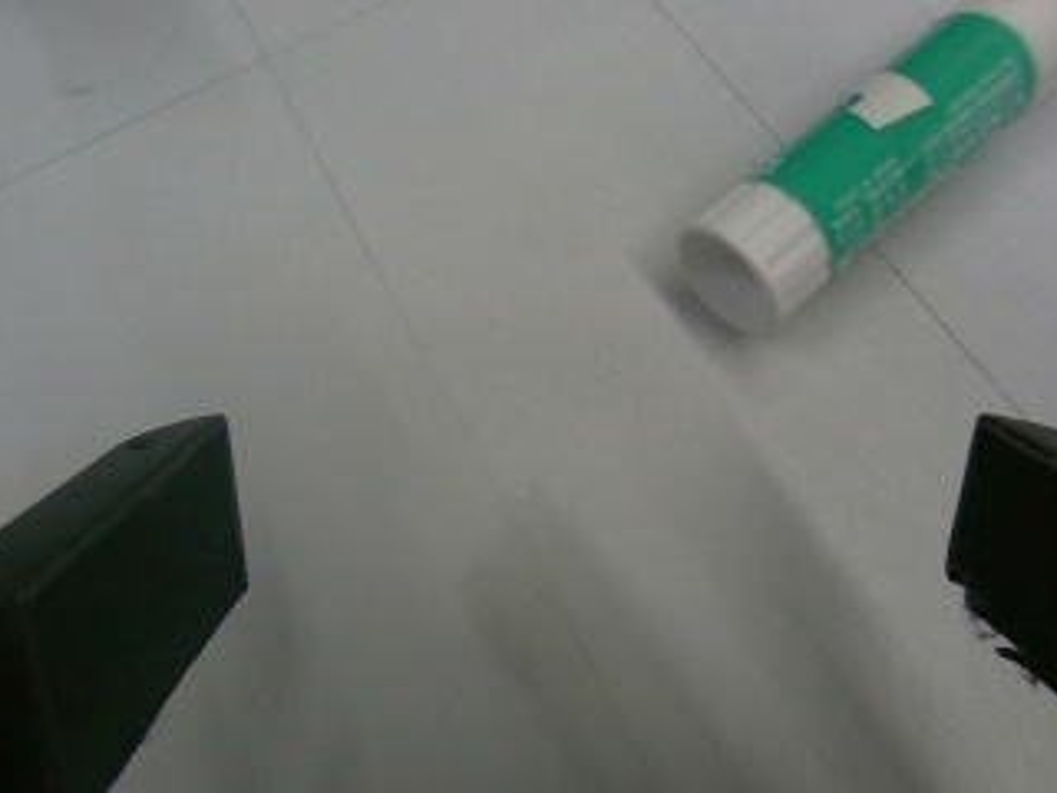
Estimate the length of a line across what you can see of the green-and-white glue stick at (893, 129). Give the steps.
Physical span ≈ 2.2 cm
Edges: (862, 90), (936, 183)
Span in the image = √((936 − 862)² + (183 − 90)²) = 119 px
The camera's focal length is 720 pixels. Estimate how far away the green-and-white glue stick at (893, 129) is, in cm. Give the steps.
Depth = focal length × physical span ÷ span in the image = 720 × 2.2 ÷ 119 = 13.3 cm
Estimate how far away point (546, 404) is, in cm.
14.4
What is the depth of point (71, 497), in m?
0.070
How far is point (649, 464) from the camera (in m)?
0.137
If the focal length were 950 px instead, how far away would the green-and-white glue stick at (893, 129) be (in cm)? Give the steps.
Depth = focal length × physical span ÷ span in the image = 950 × 2.2 ÷ 119 = 17.6 cm
